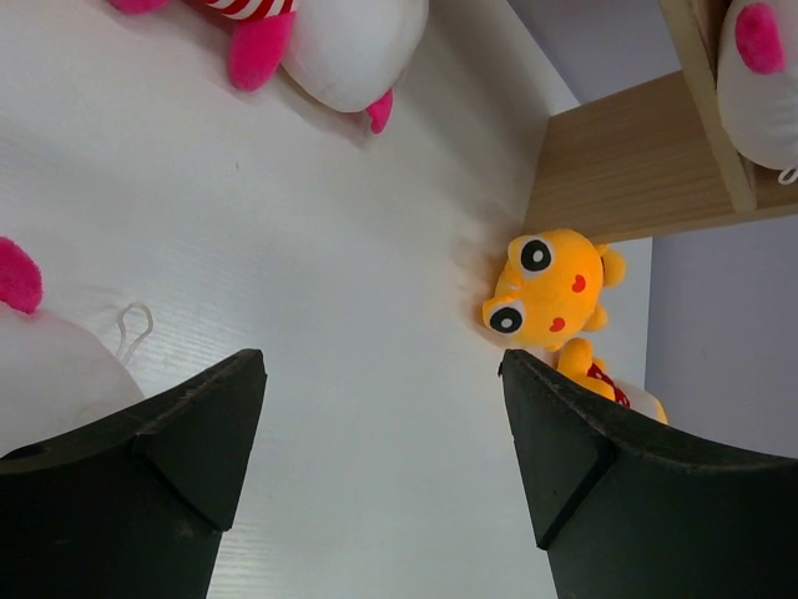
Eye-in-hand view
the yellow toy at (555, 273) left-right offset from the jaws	Right: 13.9 cm
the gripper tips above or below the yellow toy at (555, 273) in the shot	Below
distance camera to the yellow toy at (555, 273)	42.2 cm
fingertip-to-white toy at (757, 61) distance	25.9 cm
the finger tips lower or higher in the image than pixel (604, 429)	Higher
